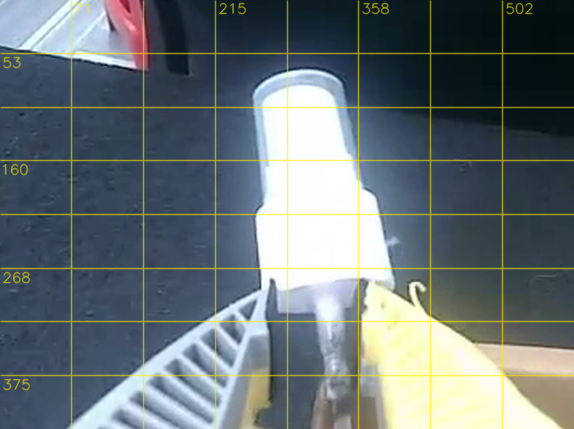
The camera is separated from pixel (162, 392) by 0.103 m.
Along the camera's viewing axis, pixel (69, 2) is 1.462 m out.
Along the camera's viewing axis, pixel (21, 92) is 0.272 m out.
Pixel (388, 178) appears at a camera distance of 0.231 m.
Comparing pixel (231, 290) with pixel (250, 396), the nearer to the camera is pixel (250, 396).
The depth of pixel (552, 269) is 0.201 m.
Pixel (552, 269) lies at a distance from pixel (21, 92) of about 0.193 m.
